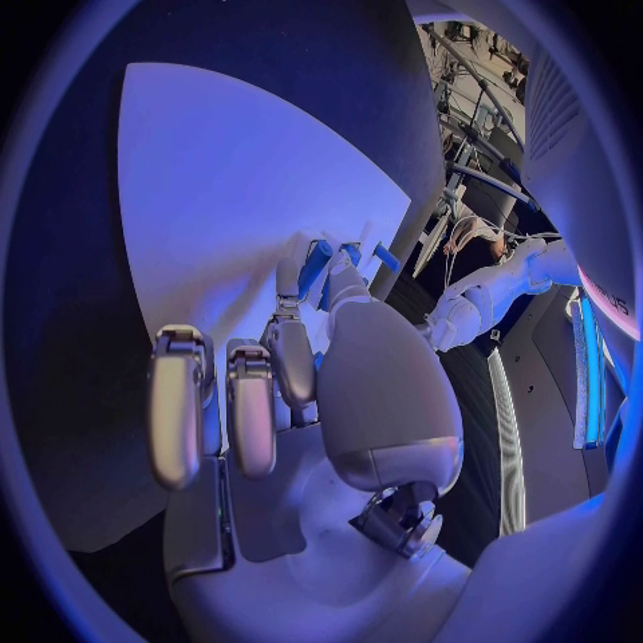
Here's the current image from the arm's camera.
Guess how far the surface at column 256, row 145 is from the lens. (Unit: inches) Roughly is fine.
3 inches
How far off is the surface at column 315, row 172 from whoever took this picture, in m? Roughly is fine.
0.11 meters
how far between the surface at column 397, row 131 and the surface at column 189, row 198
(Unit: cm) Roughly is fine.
20 centimeters
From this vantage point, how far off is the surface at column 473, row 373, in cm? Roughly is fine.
166 centimeters
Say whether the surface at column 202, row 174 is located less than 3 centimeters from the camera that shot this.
no
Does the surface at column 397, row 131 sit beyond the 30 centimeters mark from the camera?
no
